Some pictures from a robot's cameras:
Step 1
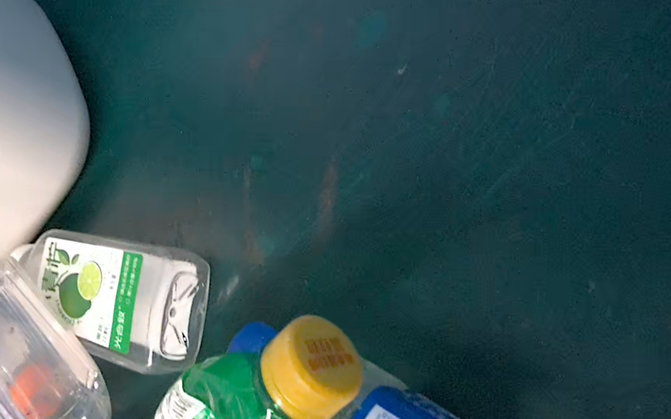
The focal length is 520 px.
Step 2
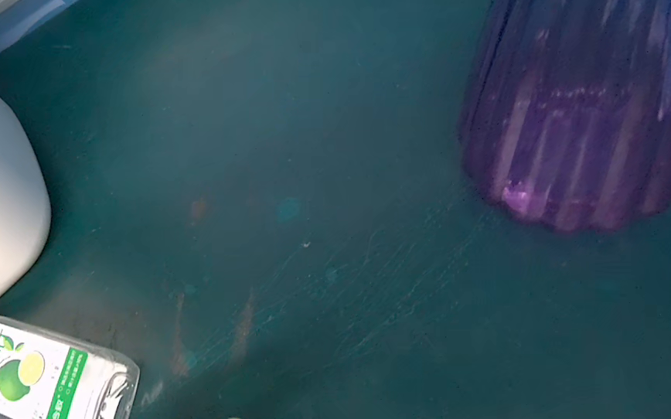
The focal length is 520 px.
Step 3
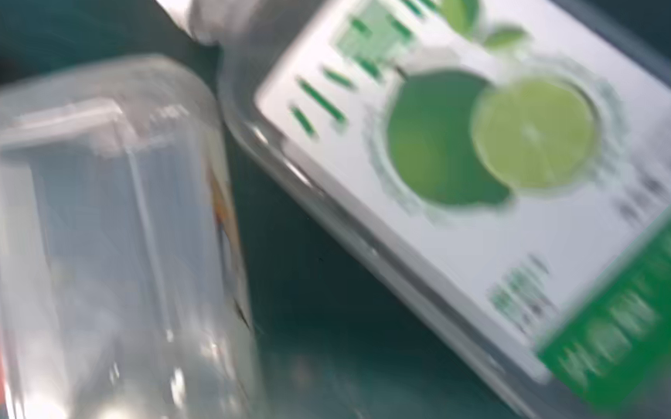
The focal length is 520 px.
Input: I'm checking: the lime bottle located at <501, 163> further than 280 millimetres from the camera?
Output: No.
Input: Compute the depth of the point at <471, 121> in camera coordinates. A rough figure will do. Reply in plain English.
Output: 119 millimetres, roughly.
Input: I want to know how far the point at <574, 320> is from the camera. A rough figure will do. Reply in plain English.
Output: Around 119 millimetres.
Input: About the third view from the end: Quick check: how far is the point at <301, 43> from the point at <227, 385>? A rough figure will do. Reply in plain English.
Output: 184 millimetres
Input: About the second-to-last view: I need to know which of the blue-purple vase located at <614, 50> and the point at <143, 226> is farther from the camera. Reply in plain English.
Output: It would be the point at <143, 226>.
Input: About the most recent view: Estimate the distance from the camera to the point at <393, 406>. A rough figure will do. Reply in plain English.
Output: It's roughly 158 millimetres from the lens.
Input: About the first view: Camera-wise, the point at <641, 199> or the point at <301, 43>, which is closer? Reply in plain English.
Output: The point at <641, 199>, I think.
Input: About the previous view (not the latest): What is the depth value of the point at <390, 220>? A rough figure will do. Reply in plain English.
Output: Maybe 343 millimetres.
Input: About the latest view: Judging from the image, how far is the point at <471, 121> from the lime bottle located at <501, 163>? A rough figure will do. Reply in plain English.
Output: That's roughly 10 millimetres.
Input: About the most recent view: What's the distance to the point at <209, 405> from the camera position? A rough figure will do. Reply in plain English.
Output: Depth: 105 millimetres.
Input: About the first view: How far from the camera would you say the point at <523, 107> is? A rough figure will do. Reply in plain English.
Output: 247 millimetres or so.
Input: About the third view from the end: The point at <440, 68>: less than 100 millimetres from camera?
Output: No.
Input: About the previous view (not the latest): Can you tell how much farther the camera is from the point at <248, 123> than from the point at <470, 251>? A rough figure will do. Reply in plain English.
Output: It's 69 millimetres deeper.
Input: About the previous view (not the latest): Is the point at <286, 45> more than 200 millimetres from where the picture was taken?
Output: Yes.
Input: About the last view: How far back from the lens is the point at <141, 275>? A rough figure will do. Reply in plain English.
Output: The camera is 98 millimetres from the point at <141, 275>.
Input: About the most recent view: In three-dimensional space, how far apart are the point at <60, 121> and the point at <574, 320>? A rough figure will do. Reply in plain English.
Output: Looks like 109 millimetres.
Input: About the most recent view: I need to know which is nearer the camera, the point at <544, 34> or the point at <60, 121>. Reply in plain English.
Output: The closer one is the point at <60, 121>.
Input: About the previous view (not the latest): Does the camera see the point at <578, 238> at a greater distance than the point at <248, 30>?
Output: No.
